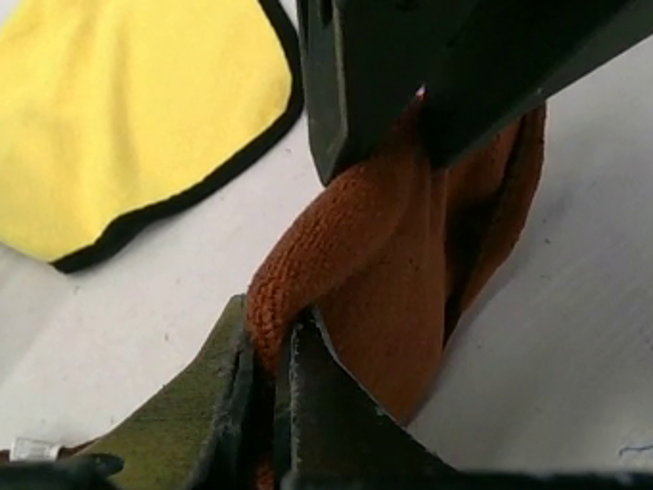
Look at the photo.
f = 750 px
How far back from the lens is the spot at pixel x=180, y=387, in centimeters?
Approx. 9.9 cm

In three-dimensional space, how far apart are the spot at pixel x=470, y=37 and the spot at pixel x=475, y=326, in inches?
Approx. 5.7 in

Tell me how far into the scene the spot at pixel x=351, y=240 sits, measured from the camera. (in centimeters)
Approx. 14.6 cm

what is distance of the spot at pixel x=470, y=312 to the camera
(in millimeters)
Approx. 279 mm

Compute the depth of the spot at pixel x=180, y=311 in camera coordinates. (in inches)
Approx. 13.6 in

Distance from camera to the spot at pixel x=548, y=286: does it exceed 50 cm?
Nope

